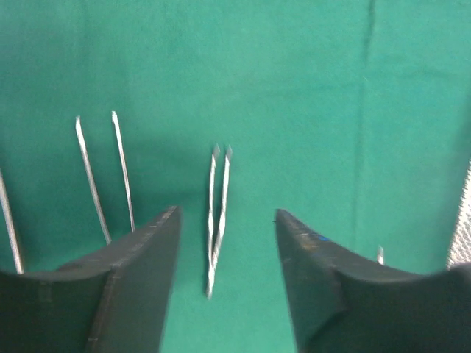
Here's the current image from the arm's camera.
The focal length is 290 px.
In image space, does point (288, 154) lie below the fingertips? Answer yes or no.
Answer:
No.
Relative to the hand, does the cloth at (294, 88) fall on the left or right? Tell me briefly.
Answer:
Hmm, right.
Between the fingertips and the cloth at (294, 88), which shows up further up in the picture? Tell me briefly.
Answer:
The cloth at (294, 88) is further up in the picture.
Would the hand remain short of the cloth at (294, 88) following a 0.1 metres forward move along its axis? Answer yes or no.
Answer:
no
